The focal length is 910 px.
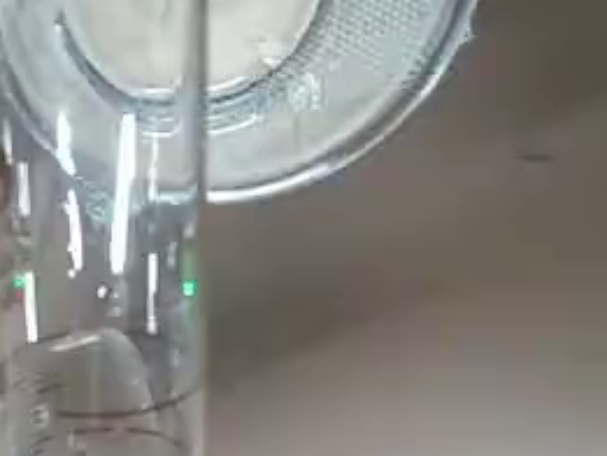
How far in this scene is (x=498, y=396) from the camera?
45.0cm

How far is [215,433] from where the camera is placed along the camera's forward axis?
16.97 inches

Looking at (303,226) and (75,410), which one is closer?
(75,410)

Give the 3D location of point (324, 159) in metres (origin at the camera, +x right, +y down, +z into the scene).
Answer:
(0.005, -0.021, 0.281)

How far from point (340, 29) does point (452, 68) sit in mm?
151

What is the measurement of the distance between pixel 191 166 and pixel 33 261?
141mm

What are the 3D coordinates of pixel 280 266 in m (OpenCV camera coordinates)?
(-0.012, 0.018, 0.418)

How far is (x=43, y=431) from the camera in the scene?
4.31 inches

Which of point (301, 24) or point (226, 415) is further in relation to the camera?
point (226, 415)

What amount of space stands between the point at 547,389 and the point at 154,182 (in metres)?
0.381

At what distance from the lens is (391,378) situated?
439mm

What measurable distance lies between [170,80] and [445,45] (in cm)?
18.6

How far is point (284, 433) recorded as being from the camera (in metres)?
0.437

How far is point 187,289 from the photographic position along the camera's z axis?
39.5cm

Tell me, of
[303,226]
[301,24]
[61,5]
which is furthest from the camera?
[303,226]

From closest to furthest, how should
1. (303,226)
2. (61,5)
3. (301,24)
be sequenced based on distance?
(61,5) → (301,24) → (303,226)

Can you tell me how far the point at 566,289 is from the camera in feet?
1.453

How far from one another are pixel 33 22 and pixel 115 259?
2.9 centimetres

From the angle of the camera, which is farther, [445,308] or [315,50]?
[445,308]

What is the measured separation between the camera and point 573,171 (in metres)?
0.430

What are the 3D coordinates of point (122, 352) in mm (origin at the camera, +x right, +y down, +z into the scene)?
(-22, 15, 108)

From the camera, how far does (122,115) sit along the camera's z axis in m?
0.104

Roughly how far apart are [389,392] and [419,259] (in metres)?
0.066
